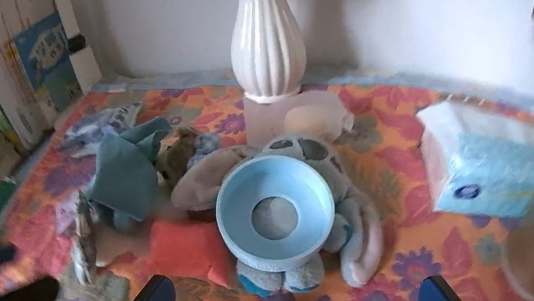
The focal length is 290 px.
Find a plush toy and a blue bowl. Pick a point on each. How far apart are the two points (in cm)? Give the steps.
Plush toy: at (355, 235), depth ≈ 19.4 cm
Blue bowl: at (263, 177), depth ≈ 17.9 cm
Gap in the image plane ≈ 7.2 cm
Depth gap = 19.4 - 17.9 = 1.5 cm
Total distance = √(gap in the image plane² + depth gap²) = √(7.2² + 1.5²) = 7.4 cm
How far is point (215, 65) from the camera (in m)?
0.45
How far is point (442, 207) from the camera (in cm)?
21.5
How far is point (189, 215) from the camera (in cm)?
20.0
